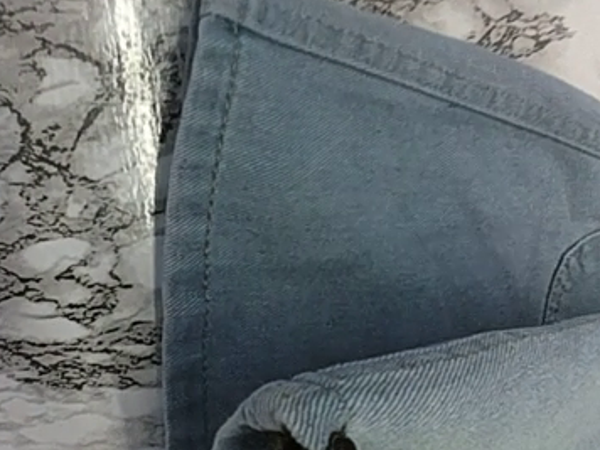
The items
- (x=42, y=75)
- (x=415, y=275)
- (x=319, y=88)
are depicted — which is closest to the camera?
(x=42, y=75)

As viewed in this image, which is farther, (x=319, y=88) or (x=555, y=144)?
(x=555, y=144)

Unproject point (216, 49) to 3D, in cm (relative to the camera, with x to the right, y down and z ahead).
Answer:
(-2.6, -5.3, 16.6)

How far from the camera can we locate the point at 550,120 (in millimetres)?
222

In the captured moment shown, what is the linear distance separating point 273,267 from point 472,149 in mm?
89

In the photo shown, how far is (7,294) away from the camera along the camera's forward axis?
6.09 inches

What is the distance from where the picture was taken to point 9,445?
6.25 inches

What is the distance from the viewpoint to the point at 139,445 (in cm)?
17.7

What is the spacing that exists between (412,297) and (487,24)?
0.375ft

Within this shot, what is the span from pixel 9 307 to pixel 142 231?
48 millimetres

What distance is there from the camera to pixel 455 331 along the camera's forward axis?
0.716 ft

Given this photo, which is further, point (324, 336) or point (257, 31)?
point (324, 336)

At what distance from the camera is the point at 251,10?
0.17 meters

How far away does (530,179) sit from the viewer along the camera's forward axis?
0.22m

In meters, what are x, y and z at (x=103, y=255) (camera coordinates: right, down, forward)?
(-0.059, 0.010, 0.165)

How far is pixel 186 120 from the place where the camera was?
166 mm

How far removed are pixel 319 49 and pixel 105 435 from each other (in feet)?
0.48

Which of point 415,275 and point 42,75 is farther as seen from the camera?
point 415,275

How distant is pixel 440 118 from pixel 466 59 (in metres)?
0.03

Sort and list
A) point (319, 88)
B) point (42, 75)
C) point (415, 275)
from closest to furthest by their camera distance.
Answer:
point (42, 75)
point (319, 88)
point (415, 275)

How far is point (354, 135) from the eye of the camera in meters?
0.19

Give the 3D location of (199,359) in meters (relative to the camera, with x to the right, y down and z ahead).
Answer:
(-0.032, 0.044, 0.179)

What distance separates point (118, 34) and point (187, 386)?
0.370 ft
